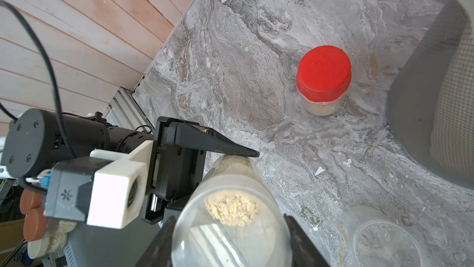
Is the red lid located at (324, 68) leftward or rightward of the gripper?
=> Right
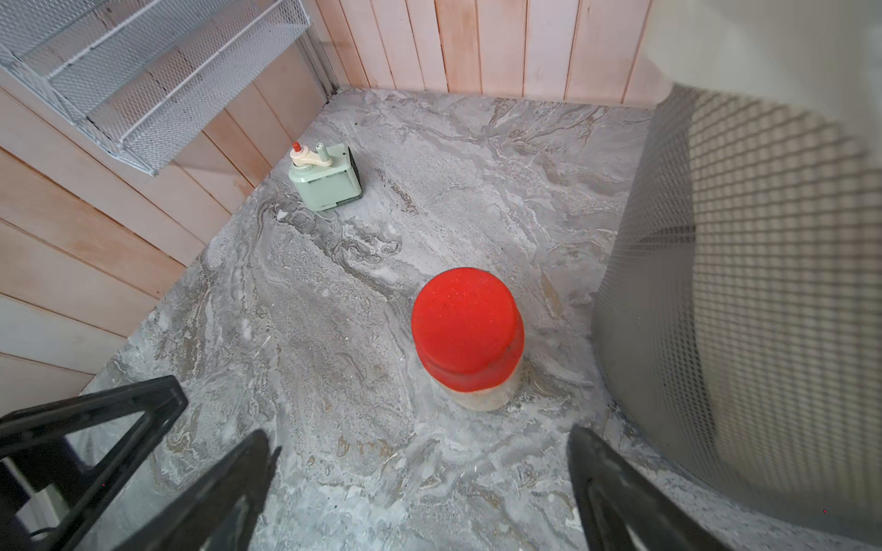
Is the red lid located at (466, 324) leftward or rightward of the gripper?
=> Right
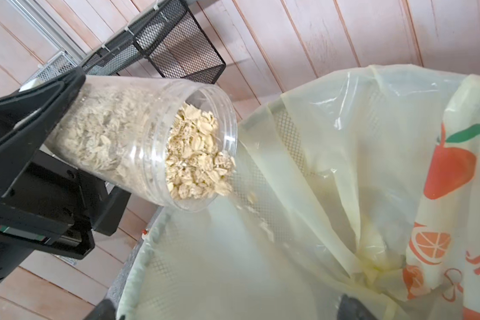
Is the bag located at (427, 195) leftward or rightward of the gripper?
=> Right
